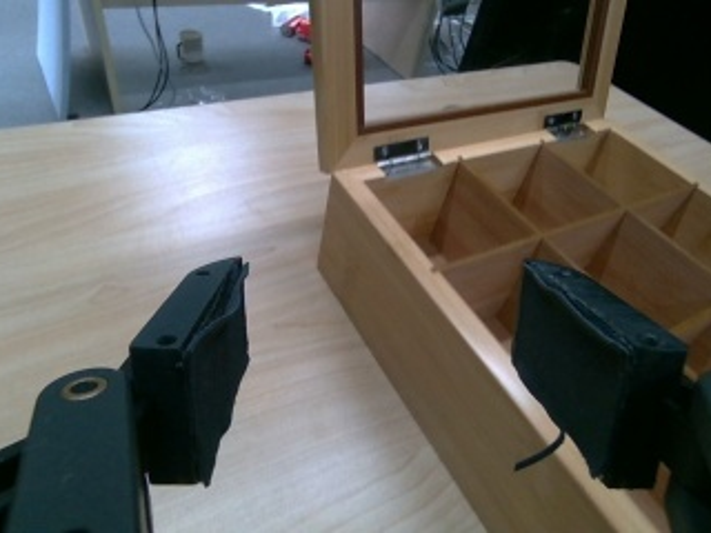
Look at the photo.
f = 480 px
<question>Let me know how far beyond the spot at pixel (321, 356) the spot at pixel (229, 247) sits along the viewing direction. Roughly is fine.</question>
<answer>About 0.05m.</answer>
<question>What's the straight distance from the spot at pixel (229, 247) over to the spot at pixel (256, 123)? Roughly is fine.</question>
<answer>I get 0.15m.</answer>
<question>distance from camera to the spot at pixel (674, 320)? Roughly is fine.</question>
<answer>0.26m.</answer>
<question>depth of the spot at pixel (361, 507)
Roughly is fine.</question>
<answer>It's about 0.21m away.</answer>
